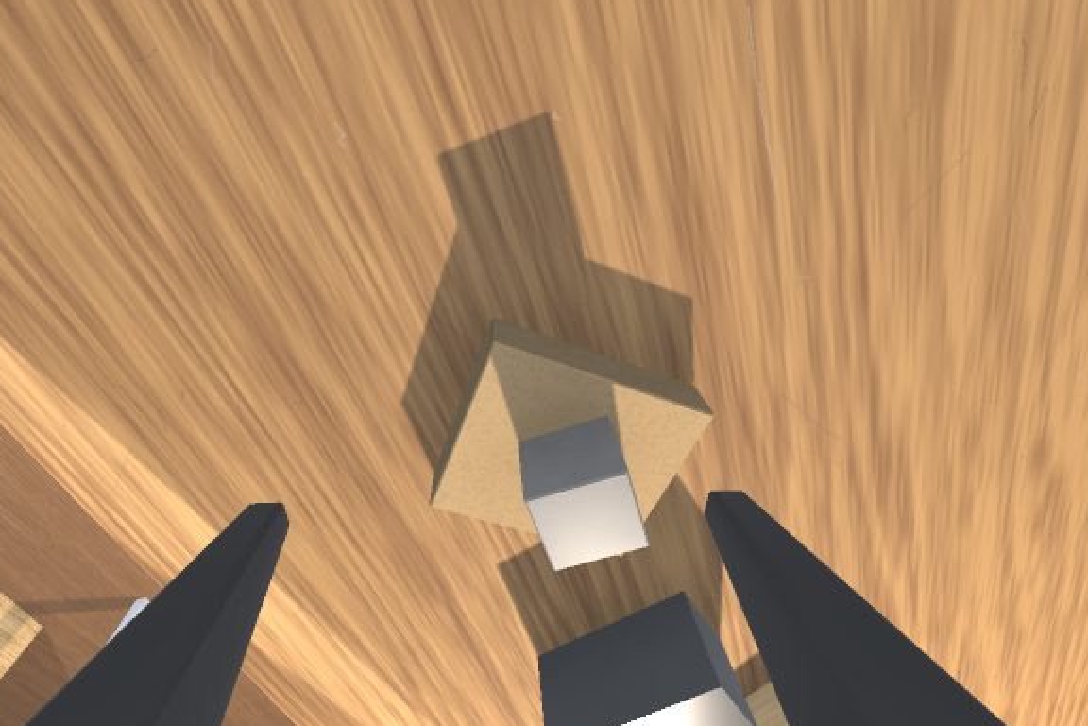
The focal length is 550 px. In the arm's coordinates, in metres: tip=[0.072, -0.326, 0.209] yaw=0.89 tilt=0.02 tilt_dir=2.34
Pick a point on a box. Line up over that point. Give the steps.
Box: at (550, 399)
Going straight down, the gripper lands at: (491, 310)
Gap right in the image ≈ 0.023 m
Gap up in the image ≈ -0.029 m
Image right, in the arm's axes = (cos(yaw), sin(yaw)) = (cos(0.89), sin(0.89)) = (0.629, 0.777)
Image up, in the arm's axes = (-sin(yaw), cos(yaw)) = (-0.777, 0.629)
Move = gap right * image right + gap up * image up = 0.023 * (0.629, 0.777) + (-0.029) * (-0.777, 0.629) = (0.037, 0.000) m
New position = tip + move = (0.072, -0.326) + (0.037, 0.000) = (0.109, -0.326) m
Length of the move = sqrt(0.037^2 + 0.000^2) = 0.037 m
Already lined up (within 0.02 m)? 0.037 >= 0.02, so no
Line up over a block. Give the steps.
Block: at (580, 494)
Going straight down, the gripper lands at: (491, 310)
Gap right in the image ≈ 0.031 m
Gap up in the image ≈ -0.046 m
Image right, in the arm's axes = (cos(yaw), sin(yaw)) = (cos(0.89), sin(0.89)) = (0.629, 0.777)
Image up, in the arm's axes = (-sin(yaw), cos(yaw)) = (-0.777, 0.629)
Move = gap right * image right + gap up * image up = 0.031 * (0.629, 0.777) + (-0.046) * (-0.777, 0.629) = (0.055, -0.005) m
New position = tip + move = (0.072, -0.326) + (0.055, -0.005) = (0.127, -0.331) m
Length of the move = sqrt(0.055^2 + (-0.005)^2) = 0.055 m
Already lined up (within 0.02 m)? 0.055 >= 0.02, so no
